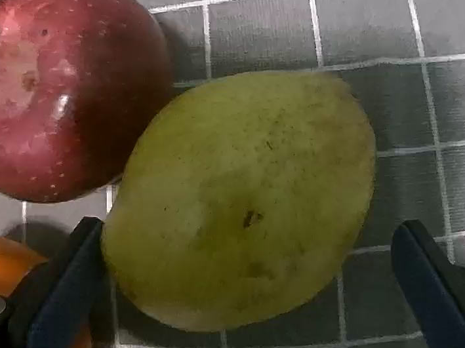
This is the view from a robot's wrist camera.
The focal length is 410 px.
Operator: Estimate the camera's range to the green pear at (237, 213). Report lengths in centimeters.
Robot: approximately 7.6 cm
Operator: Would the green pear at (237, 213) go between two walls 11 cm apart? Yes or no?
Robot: yes
